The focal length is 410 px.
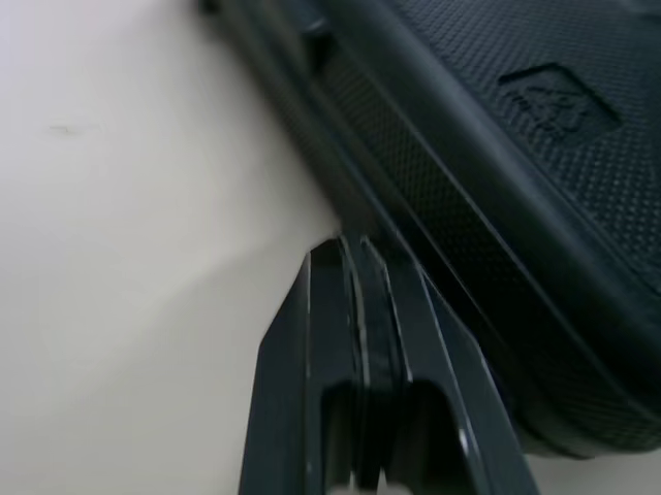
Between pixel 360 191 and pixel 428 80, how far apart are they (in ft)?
0.093

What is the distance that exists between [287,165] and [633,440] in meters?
0.103

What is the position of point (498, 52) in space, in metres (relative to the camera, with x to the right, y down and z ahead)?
(0.037, -0.043, 0.088)

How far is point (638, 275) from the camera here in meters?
0.063

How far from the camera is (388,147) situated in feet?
0.279

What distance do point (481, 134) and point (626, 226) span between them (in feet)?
0.096

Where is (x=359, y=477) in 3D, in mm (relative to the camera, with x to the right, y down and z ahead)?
(4, 36, 63)

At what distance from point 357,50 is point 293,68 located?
27 millimetres

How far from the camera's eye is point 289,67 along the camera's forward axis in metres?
0.109

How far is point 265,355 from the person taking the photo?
6.0cm

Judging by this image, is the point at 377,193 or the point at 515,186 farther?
the point at 377,193

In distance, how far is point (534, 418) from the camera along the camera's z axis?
0.244 feet

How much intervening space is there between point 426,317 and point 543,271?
0.80 inches

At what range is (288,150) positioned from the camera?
129mm

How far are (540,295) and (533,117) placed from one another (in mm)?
37

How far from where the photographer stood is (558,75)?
0.088 m

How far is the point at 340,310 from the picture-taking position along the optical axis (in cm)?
6.3

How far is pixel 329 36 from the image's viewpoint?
92mm

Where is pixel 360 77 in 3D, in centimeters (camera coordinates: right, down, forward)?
(0.6, -3.6, 8.7)

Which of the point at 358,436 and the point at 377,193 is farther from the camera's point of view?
the point at 377,193

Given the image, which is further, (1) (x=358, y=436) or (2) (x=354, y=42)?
(2) (x=354, y=42)
